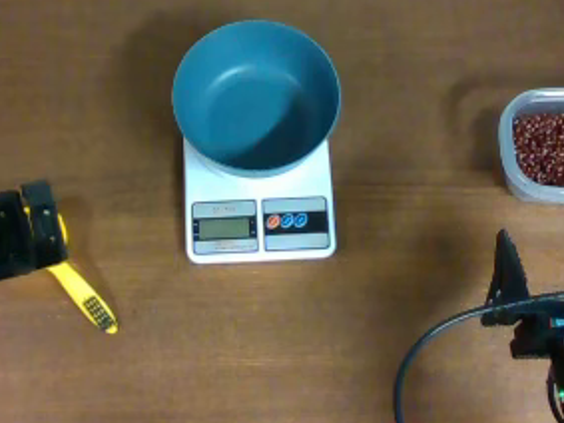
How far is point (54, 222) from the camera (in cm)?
69.9
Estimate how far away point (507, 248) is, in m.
0.743
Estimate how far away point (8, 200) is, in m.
0.678
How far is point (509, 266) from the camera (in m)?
0.727
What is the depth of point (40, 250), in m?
0.700
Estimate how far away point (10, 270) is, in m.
0.680
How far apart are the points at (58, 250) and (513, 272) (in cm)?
35.7
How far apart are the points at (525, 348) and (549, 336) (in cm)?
3.0
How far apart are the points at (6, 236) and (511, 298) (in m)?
0.387
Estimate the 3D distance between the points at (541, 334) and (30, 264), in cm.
39.1
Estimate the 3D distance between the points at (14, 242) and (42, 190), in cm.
4.8
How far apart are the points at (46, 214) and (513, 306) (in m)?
0.365
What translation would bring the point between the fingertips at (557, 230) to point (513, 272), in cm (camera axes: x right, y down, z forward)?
-5.2, 3.0, -4.8
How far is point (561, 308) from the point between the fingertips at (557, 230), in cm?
9.2
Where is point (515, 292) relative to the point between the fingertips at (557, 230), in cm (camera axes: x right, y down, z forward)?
-5.5, 4.3, -6.5
